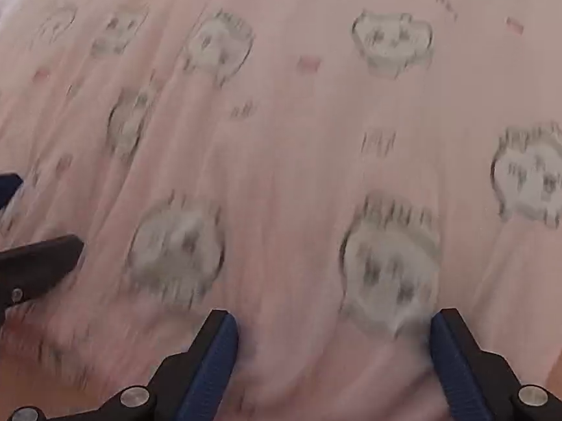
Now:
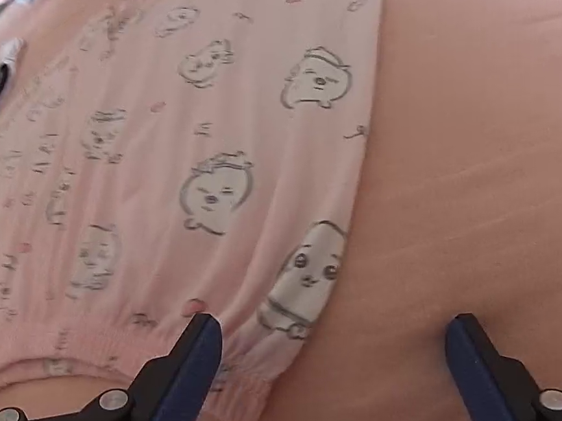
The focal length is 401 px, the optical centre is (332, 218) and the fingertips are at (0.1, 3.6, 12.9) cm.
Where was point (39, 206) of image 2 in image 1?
[90, 104]
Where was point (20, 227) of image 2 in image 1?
[51, 120]
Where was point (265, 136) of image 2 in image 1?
[465, 213]
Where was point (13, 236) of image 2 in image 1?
[37, 126]
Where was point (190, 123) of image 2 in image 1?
[359, 120]
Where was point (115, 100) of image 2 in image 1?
[243, 10]
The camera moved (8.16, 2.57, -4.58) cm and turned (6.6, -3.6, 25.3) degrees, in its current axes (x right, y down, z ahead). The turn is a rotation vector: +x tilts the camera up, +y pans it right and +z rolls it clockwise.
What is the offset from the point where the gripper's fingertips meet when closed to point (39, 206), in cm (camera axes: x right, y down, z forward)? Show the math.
In image 1: (90, 104)
Lens distortion: too large to triangulate
Estimated depth ≈ 22.3 cm
Right of the camera ≈ -20.3 cm
Down from the camera ≈ -0.9 cm
From the fingertips = (right, down, depth) - fingertips = (-20.3, -0.9, 22.3) - (0.1, 3.6, 12.9) = (-20.4, -4.5, 9.4) cm
Is that point where the fingertips would close? no
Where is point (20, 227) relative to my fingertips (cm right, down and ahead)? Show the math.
In image 1: (51, 120)
Lens distortion: too large to triangulate
Estimated depth ≈ 22.4 cm
Right of the camera ≈ -22.5 cm
Down from the camera ≈ 0.7 cm
From the fingertips = (right, down, depth) - fingertips = (-22.5, 0.7, 22.4) - (0.1, 3.6, 12.9) = (-22.6, -2.9, 9.5) cm
Is that point where the fingertips would close? no
